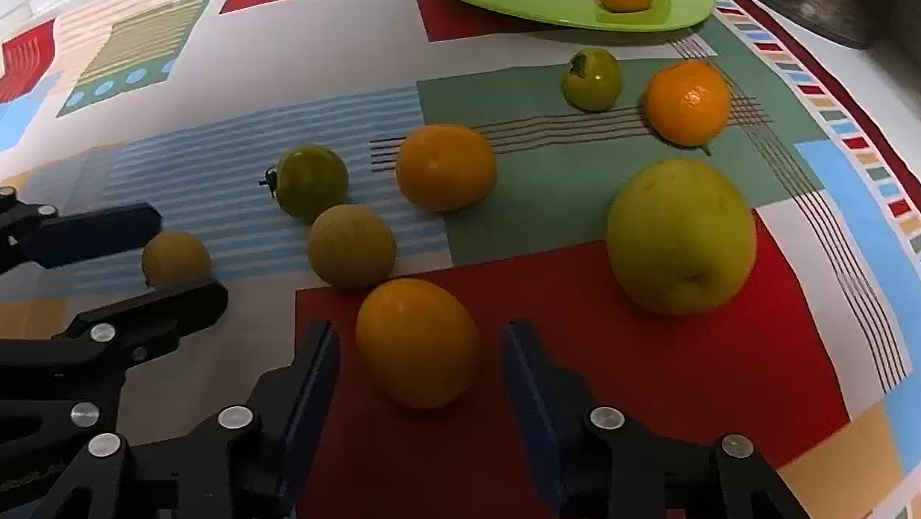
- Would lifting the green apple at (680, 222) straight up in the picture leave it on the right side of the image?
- yes
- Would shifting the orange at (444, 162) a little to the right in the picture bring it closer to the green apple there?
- yes
